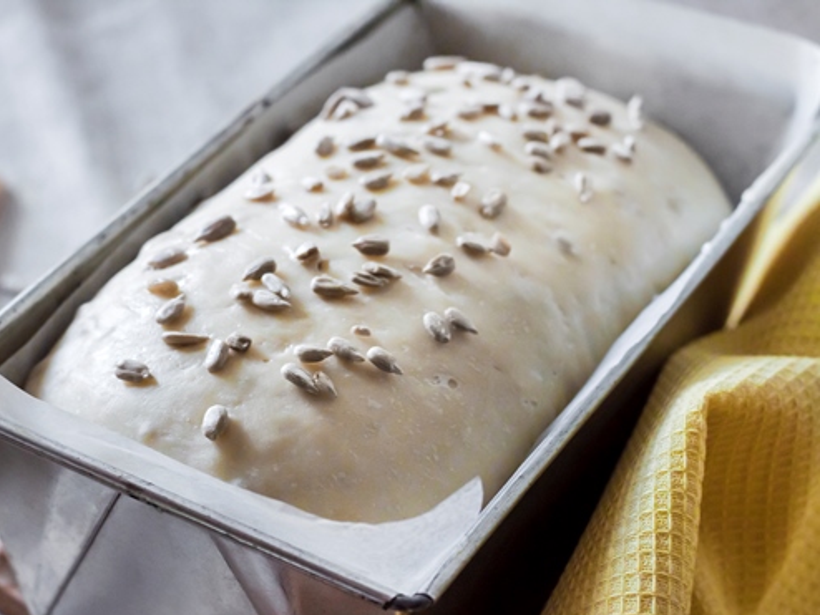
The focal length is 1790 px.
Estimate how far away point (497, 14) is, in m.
0.577
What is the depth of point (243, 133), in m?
0.514
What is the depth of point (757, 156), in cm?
55.1
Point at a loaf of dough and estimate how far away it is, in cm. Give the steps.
Location: (390, 290)
Opposite edges: (92, 420), (699, 161)
Span in the image = √((699 − 92)² + (420 − 161)²) = 660 px
Actual span ≈ 16.5 cm
Depth = focal length × actual span ÷ span in the image = 1790 × 16.5 ÷ 660 = 44.8 cm
